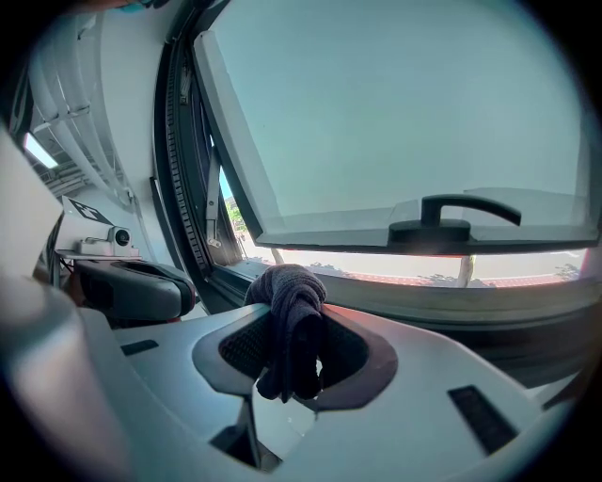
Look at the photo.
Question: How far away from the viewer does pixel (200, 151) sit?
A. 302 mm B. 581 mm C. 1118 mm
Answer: A

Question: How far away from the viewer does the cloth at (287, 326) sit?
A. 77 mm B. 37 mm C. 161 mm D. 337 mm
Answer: A

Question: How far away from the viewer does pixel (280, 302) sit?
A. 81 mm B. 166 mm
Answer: A

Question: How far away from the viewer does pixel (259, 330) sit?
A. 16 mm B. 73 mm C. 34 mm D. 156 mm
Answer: B

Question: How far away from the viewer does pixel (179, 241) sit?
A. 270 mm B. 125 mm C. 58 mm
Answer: A

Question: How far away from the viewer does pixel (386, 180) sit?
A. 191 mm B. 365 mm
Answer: A

